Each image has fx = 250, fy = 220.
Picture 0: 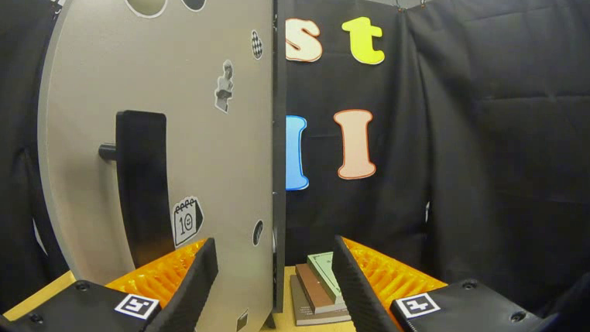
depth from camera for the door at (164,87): The depth at the door at (164,87) is 171 mm.
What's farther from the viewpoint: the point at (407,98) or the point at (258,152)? In terms of distance to the camera, between the point at (407,98) and the point at (258,152) the larger belongs to the point at (407,98).
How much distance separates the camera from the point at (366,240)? The camera sees the point at (366,240) at a depth of 988 mm.
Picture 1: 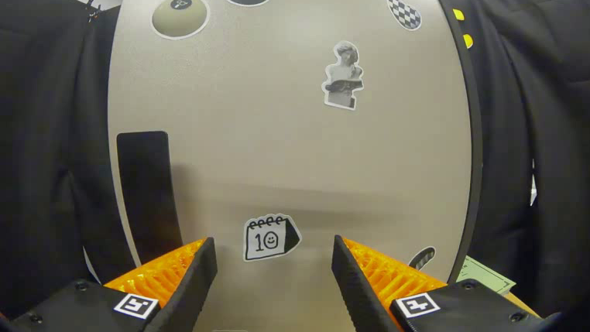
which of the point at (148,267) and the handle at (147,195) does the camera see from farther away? As for the point at (148,267) and the handle at (147,195), the farther away is the handle at (147,195).
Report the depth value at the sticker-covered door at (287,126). The distance between the camera and the sticker-covered door at (287,126) comes out to 162 mm.
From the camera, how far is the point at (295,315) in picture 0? The distance between the camera and the point at (295,315) in picture 0 comes out to 574 mm.
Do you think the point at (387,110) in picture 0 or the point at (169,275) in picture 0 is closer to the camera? Of the point at (387,110) in picture 0 and the point at (169,275) in picture 0, the camera is closer to the point at (169,275) in picture 0.
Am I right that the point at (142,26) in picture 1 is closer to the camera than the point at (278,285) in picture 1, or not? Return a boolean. True
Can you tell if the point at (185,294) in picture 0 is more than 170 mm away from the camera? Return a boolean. False
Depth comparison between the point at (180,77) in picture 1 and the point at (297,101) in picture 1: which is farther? Comparing the point at (180,77) in picture 1 with the point at (297,101) in picture 1, the object at greater depth is the point at (297,101) in picture 1.
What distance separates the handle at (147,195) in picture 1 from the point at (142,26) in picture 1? The vector from the handle at (147,195) in picture 1 to the point at (142,26) in picture 1 has a length of 136 mm.
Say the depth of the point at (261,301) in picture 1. The picture puts the point at (261,301) in picture 1 at a depth of 172 mm.
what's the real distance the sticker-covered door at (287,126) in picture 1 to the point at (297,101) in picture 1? The actual distance between the sticker-covered door at (287,126) in picture 1 and the point at (297,101) in picture 1 is close to 20 mm.
